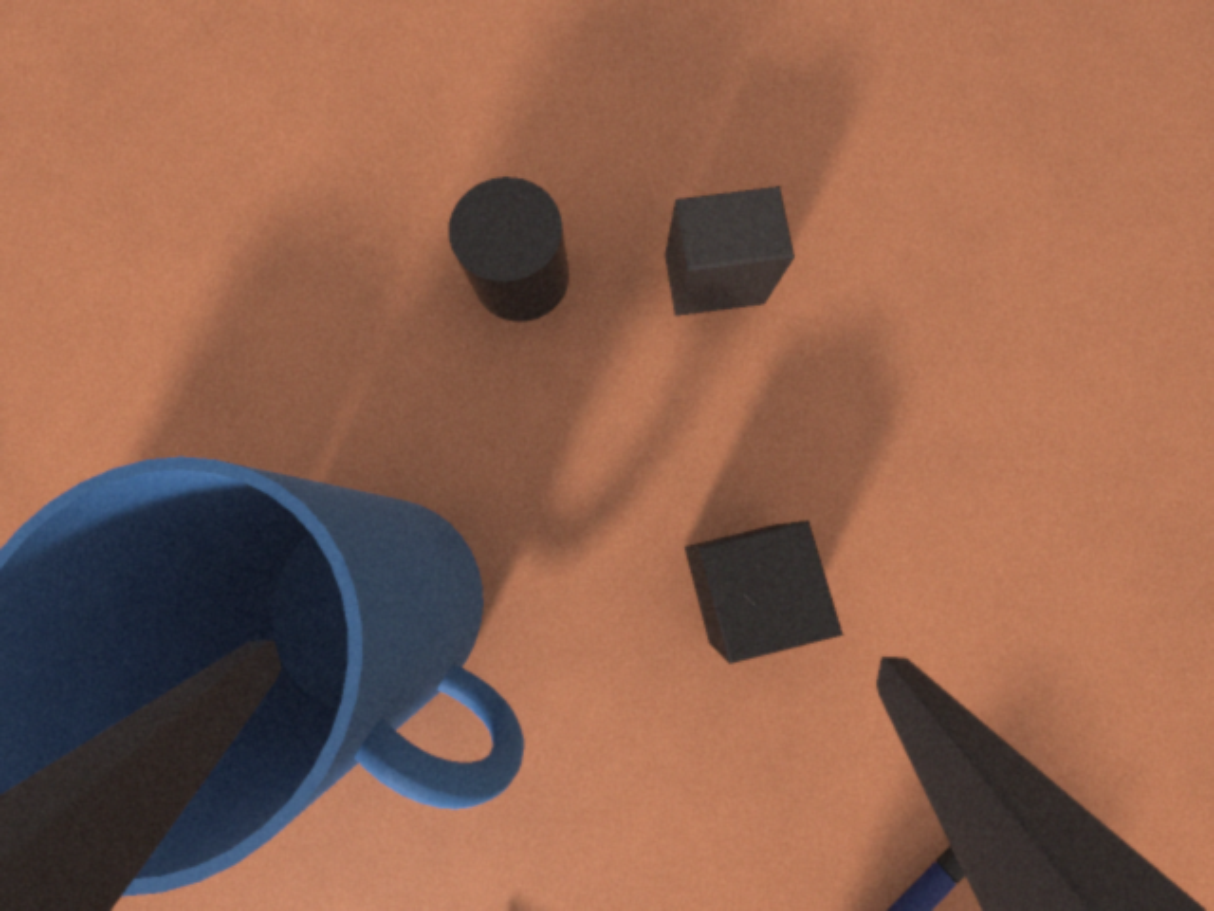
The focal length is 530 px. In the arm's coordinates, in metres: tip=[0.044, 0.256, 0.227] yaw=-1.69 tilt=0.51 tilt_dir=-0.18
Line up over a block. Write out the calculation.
Block: at (763, 591)
Where the gripper would land: (593, 594)
Error right in the picture ≈ 0.060 m
Error up in the picture ≈ 0.006 m
Picture right, in the arm's axes = (cos(yaw), sin(yaw)) = (cos(-1.69), sin(-1.69)) = (-0.119, -0.993)
Picture up, in the arm's axes = (-sin(yaw), cos(yaw)) = (0.993, -0.119)
Move = error right × picture right + error up × picture up = 0.060 × (-0.119, -0.993) + 0.006 × (0.993, -0.119) = (-0.001, -0.060) m
Target = tip + move = (0.044, 0.256) + (-0.001, -0.060) = (0.043, 0.196) m
Distance to move = √((-0.001)² + (-0.060)²) = 0.060 m
Lined up already (within 0.02 m)? 0.060 ≥ 0.02, so no
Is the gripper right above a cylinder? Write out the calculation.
Cylinder: at (511, 247)
Where the gripper would land: (593, 594)
Error right in the picture ≈ -0.033 m
Error up in the picture ≈ 0.133 m
Picture right, in the arm's axes = (cos(yaw), sin(yaw)) = (cos(-1.69), sin(-1.69)) = (-0.119, -0.993)
Picture up, in the arm's axes = (-sin(yaw), cos(yaw)) = (0.993, -0.119)
Move = error right × picture right + error up × picture up = -0.033 × (-0.119, -0.993) + 0.133 × (0.993, -0.119) = (0.136, 0.017) m
Target = tip + move = (0.044, 0.256) + (0.136, 0.017) = (0.180, 0.273) m
Distance to move = √(0.136² + 0.017²) = 0.137 m
Lined up (within 0.02 m)? 0.137 ≥ 0.02, so no
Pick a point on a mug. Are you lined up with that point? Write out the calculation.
Mug: at (222, 581)
Where the gripper would land: (593, 594)
Error right in the picture ≈ -0.129 m
Error up in the picture ≈ 0.006 m
Picture right, in the arm's axes = (cos(yaw), sin(yaw)) = (cos(-1.69), sin(-1.69)) = (-0.119, -0.993)
Picture up, in the arm's axes = (-sin(yaw), cos(yaw)) = (0.993, -0.119)
Move = error right × picture right + error up × picture up = -0.129 × (-0.119, -0.993) + 0.006 × (0.993, -0.119) = (0.021, 0.127) m
Target = tip + move = (0.044, 0.256) + (0.021, 0.127) = (0.065, 0.383) m
Distance to move = √(0.021² + 0.127²) = 0.129 m
Lined up (within 0.02 m)? 0.129 ≥ 0.02, so no
